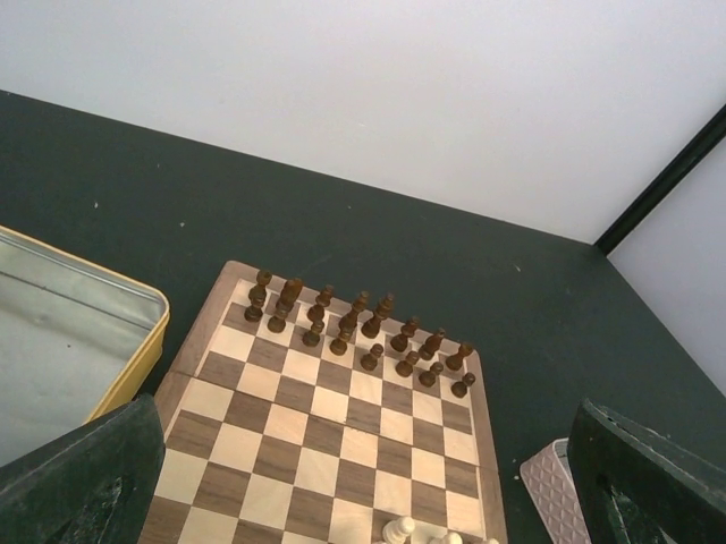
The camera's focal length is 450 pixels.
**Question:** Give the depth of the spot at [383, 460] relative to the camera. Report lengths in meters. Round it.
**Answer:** I'd say 0.35 meters.

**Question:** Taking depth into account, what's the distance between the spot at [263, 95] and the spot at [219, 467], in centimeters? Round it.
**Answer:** It comes to 51 centimeters.

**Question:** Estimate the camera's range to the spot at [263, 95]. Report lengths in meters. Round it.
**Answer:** About 0.63 meters.

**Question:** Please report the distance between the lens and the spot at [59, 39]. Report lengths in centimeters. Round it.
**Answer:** I'd say 54 centimeters.

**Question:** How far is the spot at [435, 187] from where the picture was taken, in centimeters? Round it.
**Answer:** 80 centimeters, roughly.

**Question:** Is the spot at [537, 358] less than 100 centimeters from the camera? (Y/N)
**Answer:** Y

